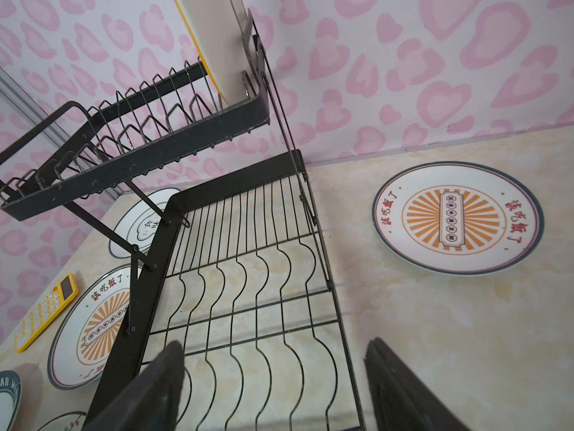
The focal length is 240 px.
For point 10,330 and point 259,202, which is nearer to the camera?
point 259,202

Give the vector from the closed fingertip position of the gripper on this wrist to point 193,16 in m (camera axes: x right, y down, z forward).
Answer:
(-0.050, -0.165, 0.051)

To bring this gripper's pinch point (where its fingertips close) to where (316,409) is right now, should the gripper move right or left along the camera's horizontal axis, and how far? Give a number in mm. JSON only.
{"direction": "right", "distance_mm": 35}

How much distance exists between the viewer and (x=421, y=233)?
0.334m

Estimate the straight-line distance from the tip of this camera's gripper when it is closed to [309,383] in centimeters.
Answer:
19.7

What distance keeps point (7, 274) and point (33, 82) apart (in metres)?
0.439

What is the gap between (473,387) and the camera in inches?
8.88

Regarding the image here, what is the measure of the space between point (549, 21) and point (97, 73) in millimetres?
755

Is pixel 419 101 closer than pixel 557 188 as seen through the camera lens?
No

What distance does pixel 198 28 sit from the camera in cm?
14.9

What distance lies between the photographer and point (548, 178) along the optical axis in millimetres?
334

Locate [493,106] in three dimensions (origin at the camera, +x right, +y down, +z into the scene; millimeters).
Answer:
(325, -162, 404)

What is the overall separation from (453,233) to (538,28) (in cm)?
27.1

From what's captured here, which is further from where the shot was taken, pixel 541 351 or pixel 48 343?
pixel 48 343

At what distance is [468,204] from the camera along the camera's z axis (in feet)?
1.115

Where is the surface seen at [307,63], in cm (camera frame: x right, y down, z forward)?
(3.3, -23.8, 40.8)

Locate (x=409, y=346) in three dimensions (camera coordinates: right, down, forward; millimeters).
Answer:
(128, 129, 260)

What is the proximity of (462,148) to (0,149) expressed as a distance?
3.237ft

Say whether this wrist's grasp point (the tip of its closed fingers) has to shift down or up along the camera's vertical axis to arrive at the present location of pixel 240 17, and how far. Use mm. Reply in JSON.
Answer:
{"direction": "up", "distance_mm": 187}

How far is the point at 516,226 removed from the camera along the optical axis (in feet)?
0.977

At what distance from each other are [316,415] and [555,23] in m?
0.518

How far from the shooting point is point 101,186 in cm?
19.8

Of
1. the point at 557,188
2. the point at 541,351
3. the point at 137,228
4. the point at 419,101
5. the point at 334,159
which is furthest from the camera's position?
the point at 137,228

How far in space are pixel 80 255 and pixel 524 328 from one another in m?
0.833

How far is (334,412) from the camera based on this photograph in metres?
0.232

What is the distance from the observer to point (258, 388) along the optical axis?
265mm

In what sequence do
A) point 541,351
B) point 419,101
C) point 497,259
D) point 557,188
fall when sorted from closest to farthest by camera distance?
point 541,351, point 497,259, point 557,188, point 419,101
